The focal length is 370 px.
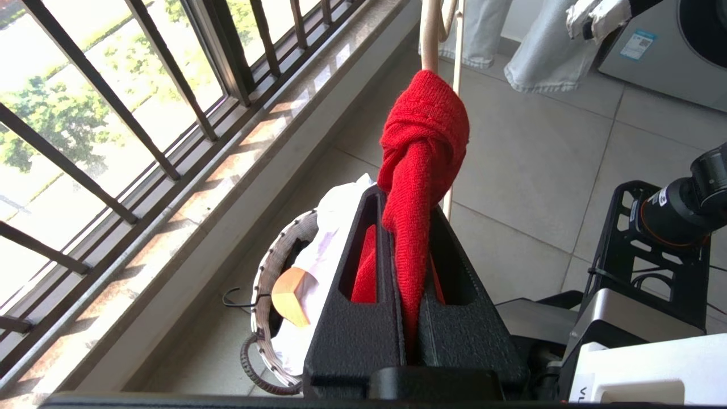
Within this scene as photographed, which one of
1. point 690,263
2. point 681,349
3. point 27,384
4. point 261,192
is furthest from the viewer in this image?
point 261,192

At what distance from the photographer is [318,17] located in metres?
1.118

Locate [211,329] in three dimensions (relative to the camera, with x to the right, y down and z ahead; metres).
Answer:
(-0.417, 0.328, 1.004)

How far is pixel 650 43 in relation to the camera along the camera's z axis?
1.240 meters

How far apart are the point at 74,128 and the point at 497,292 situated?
104.6 centimetres

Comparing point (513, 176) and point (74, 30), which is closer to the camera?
point (74, 30)

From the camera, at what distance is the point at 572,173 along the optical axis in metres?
1.227

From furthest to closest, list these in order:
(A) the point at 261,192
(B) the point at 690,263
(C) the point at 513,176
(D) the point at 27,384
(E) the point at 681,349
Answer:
(C) the point at 513,176 → (A) the point at 261,192 → (D) the point at 27,384 → (B) the point at 690,263 → (E) the point at 681,349

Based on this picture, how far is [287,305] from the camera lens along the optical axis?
0.688m

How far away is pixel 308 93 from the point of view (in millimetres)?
1057

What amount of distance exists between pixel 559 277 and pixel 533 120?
1.946ft

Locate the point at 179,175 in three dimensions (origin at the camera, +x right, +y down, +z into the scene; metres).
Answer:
(-0.424, -0.077, 0.843)

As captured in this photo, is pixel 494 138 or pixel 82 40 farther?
pixel 494 138

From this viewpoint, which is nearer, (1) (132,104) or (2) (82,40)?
(2) (82,40)

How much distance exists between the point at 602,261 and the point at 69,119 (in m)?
0.926

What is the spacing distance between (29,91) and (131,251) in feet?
1.179

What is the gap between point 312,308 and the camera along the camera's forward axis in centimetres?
69.9

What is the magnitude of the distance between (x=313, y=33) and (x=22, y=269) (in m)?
0.901

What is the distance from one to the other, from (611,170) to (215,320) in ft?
4.369

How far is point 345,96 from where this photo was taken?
124.3 centimetres

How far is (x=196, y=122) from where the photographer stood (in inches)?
36.13

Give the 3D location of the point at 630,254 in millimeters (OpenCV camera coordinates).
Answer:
(423, 72, 583)

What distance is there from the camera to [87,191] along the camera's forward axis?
0.664 metres
